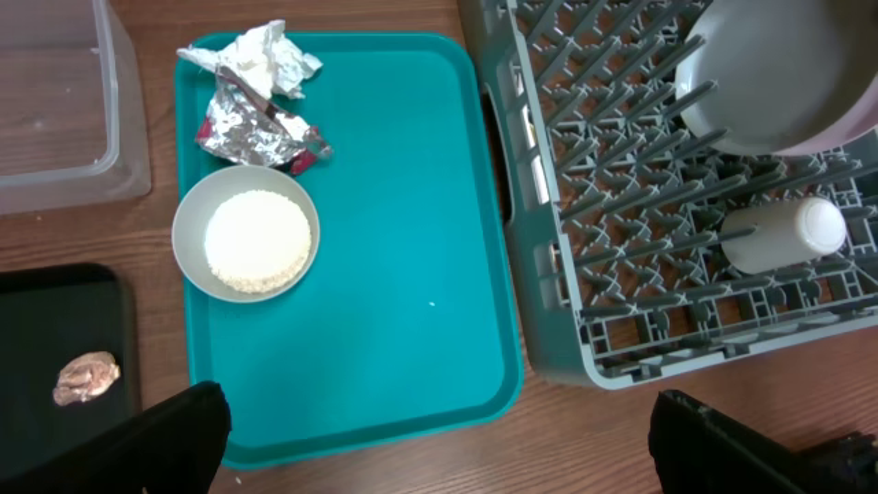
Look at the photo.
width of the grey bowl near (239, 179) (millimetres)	120
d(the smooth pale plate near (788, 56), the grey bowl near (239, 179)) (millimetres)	543
